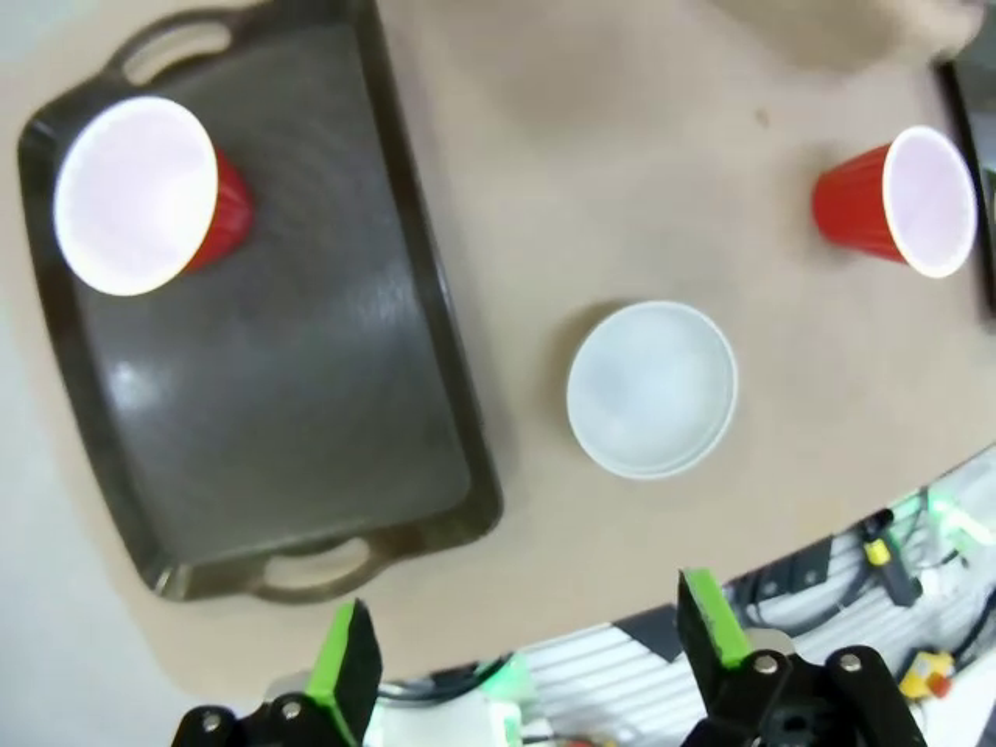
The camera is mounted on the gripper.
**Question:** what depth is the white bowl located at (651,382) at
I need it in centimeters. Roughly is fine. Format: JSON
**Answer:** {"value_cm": 38}

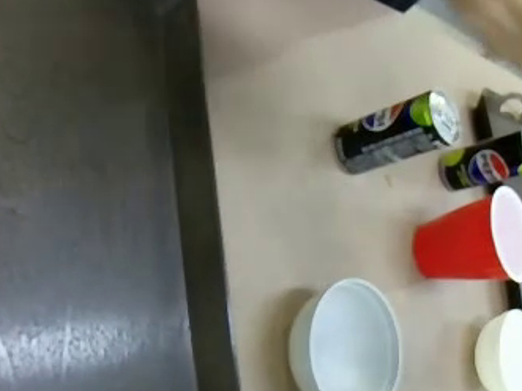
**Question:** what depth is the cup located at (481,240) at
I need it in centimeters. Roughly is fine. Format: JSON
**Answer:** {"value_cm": 53}

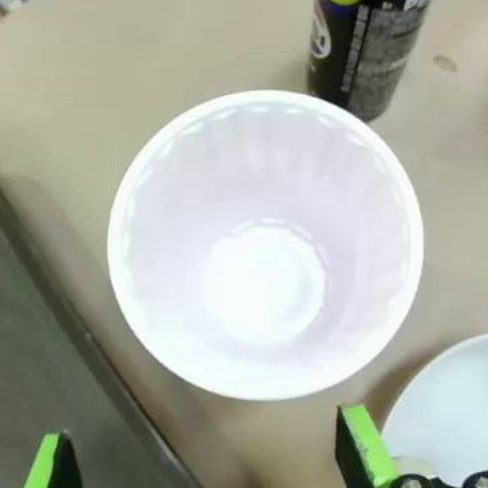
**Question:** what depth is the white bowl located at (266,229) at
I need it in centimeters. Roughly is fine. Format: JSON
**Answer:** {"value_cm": 24}

